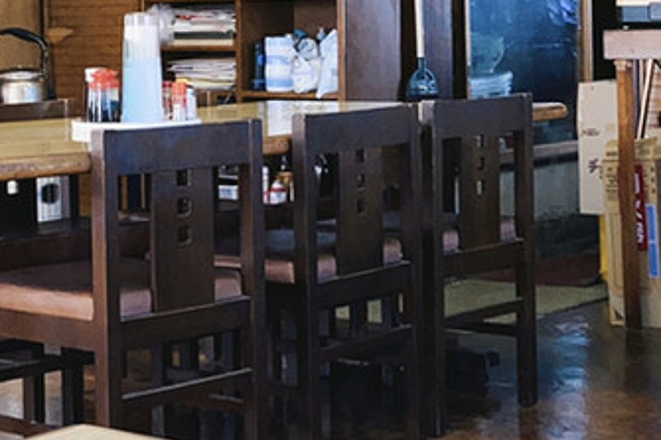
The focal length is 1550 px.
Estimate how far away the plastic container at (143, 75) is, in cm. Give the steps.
Edge pixels: (143, 12), (142, 125)
Real size ≈ 27.0 cm
Apparent size = √((143 - 142)² + (125 - 12)²) = 113 px
Distance = focal length × real size / apparent size = 1550 × 27.0 / 113 = 370.4 cm
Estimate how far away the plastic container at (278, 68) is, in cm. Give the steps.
Edge pixels: (280, 35), (281, 94)
Real size ≈ 24.0 cm
Apparent size = √((281 - 280)² + (94 - 35)²) = 59 px
Distance = focal length × real size / apparent size = 1550 × 24.0 / 59 = 630.5 cm
